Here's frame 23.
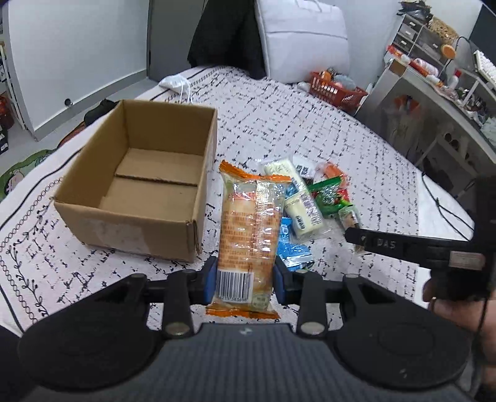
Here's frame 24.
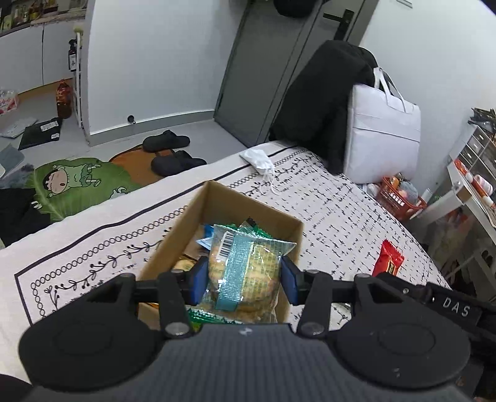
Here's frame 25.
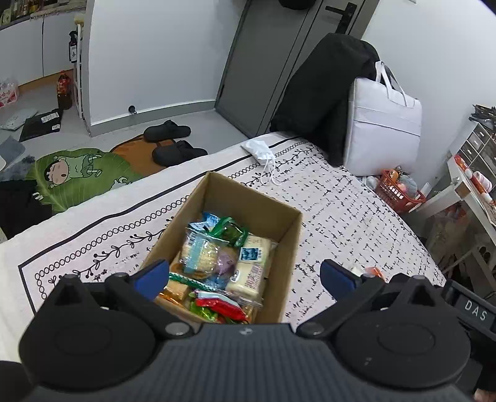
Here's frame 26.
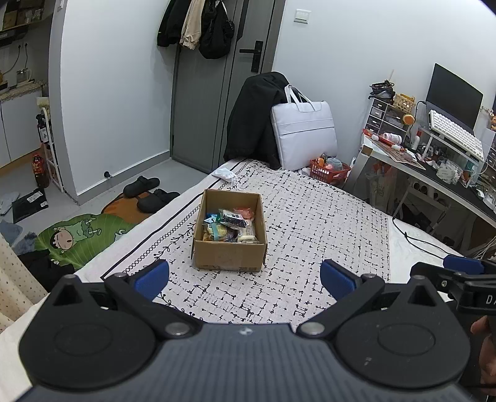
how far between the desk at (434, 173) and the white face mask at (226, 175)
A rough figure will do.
87 cm
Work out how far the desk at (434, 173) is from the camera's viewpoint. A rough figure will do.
73 cm
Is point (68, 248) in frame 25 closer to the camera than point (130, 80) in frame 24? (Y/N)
Y
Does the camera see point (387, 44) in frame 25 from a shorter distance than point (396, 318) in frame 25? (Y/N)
N
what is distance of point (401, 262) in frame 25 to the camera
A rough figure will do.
44 cm
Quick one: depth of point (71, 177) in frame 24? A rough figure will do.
88 cm
